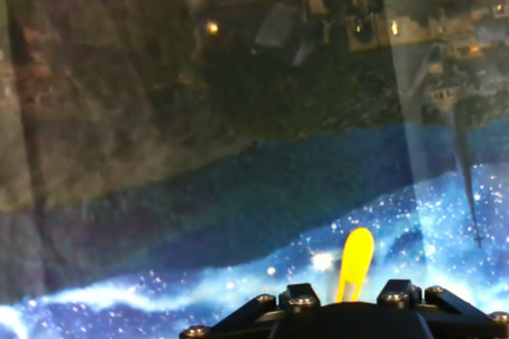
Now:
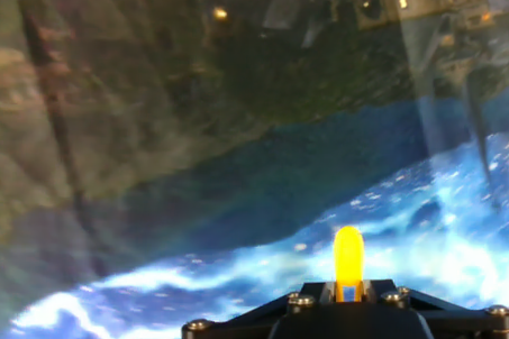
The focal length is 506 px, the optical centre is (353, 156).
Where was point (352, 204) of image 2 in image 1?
[331, 228]
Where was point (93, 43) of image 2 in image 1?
[77, 45]
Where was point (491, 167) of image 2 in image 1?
[475, 198]
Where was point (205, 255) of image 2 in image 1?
[168, 273]
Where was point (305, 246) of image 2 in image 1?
[274, 270]
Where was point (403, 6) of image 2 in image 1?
[395, 33]
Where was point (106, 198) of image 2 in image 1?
[71, 206]
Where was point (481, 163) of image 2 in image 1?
[465, 193]
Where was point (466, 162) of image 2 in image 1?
[450, 191]
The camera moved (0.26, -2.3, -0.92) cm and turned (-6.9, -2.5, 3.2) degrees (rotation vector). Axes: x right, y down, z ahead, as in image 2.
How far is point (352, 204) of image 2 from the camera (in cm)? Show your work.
In image 1: (331, 228)
Lens distortion: small
Corrected for the turn = (331, 228) rotated by (6.9, 2.5, -3.2) degrees = (356, 167)
Shift in y = 167 - 204 = -37 px
Pixels from centre = 167 - 156 = 11 px
Depth = (focal length × move down - pixels from centre × move ahead) / shift = (506 × (-2.3) - 11 × (-0.92)) / (-37) = (-1163.8 - (-10.12)) / (-37) = -1153.68 / (-37) = 31.2 cm
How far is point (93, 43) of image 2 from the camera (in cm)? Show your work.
In image 1: (77, 45)
Lens distortion: small
Corrected for the turn = (77, 45) rotated by (6.9, 2.5, -3.2) degrees = (89, -2)
Shift in y = -2 - 43 = -45 px
Pixels from centre = -2 - 156 = -158 px
Depth = (focal length × move down - pixels from centre × move ahead) / shift = (506 × (-2.3) - (-158) × (-0.92)) / (-45) = (-1163.8 - 145.36) / (-45) = -1309.16 / (-45) = 29.1 cm
